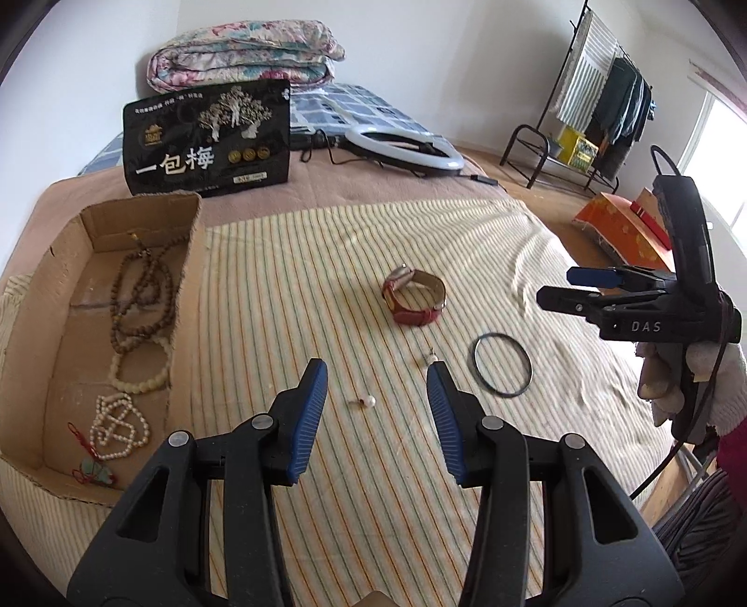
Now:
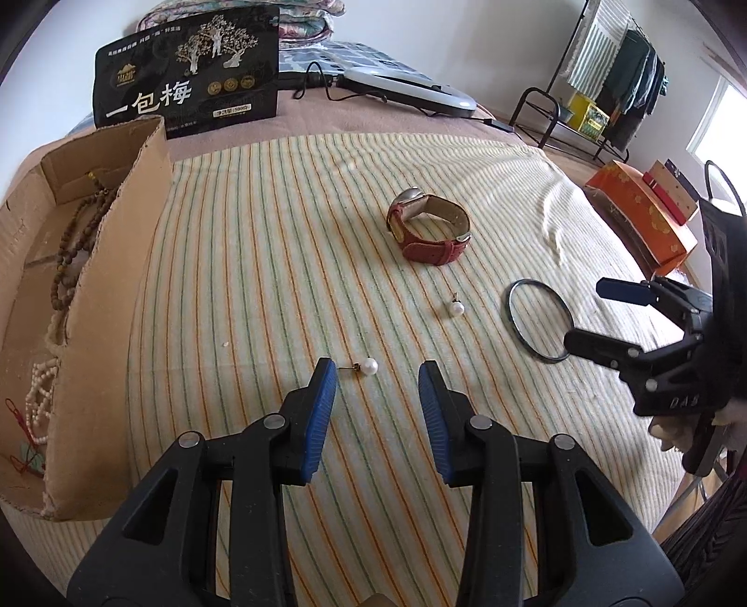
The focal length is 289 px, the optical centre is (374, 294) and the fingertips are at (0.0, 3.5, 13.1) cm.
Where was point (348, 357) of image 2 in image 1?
[355, 395]
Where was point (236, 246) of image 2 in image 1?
[270, 312]
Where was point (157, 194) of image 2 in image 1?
[200, 262]
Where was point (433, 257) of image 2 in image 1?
[416, 321]
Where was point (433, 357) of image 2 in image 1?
[414, 396]
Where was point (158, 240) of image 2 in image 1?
[204, 301]
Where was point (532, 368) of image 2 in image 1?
[491, 403]
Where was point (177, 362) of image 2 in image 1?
[234, 397]
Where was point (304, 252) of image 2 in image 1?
[321, 318]
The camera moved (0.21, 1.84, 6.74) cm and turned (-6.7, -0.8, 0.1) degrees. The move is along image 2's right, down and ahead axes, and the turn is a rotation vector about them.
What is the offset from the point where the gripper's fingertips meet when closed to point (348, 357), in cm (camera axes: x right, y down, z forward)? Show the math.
Match in image 1: (355, 395)
Lens distortion: too large to triangulate
Depth by eye ~ 14.1 cm
Right of the camera = (x - centre x) * depth / focal length = (348 - 374) * 14.1 / 289 = -1.3 cm
Down from the camera = (y - centre y) * depth / focal length = (357 - 294) * 14.1 / 289 = 3.1 cm
Offset = (right, down, depth) - fingertips = (-1.3, 3.1, 14.1) - (0.0, 3.5, 13.1) = (-1.3, -0.4, 1.0) cm
Between the fingers? maybe
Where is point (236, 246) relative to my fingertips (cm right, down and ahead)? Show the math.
Match in image 1: (270, 312)
Lens distortion: too large to triangulate
Depth by eye ~ 16.5 cm
Right of the camera ~ -8.7 cm
Down from the camera ~ -3.0 cm
Offset = (right, down, depth) - fingertips = (-8.7, -3.0, 16.5) - (0.0, 3.5, 13.1) = (-8.7, -6.5, 3.4) cm
Between the fingers? no
